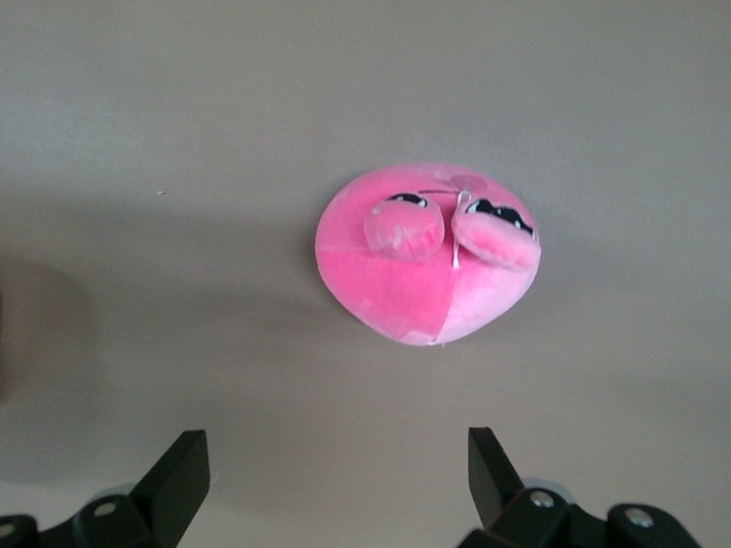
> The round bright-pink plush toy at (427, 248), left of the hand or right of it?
Right
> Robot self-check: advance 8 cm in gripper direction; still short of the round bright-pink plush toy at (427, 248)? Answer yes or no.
Yes
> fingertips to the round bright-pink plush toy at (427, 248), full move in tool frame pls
Right 4.7 cm, up 6.4 cm, forward 10.8 cm
